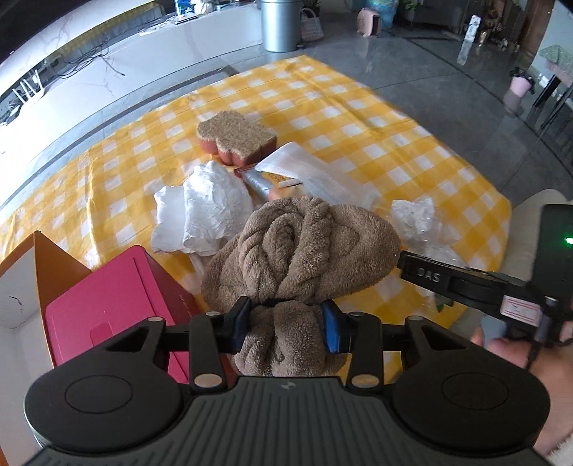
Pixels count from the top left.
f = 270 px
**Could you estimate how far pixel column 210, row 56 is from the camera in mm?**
1305 millimetres

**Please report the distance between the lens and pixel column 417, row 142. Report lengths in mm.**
385 millimetres

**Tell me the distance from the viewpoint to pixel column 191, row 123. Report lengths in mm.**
406 millimetres

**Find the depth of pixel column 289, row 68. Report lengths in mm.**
492 millimetres

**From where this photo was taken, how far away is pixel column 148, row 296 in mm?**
157 millimetres

